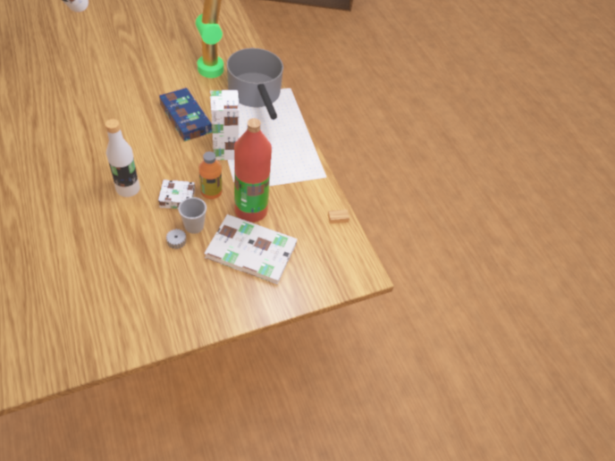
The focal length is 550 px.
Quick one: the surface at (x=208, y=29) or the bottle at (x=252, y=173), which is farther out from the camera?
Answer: surface at (x=208, y=29)
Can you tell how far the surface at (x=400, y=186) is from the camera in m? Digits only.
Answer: 2.47
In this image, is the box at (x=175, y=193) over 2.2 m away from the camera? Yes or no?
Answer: no
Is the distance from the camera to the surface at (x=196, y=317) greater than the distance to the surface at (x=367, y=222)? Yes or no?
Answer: no
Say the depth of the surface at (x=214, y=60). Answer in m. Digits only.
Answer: 1.73
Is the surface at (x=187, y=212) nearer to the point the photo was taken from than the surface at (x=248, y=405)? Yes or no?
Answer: yes
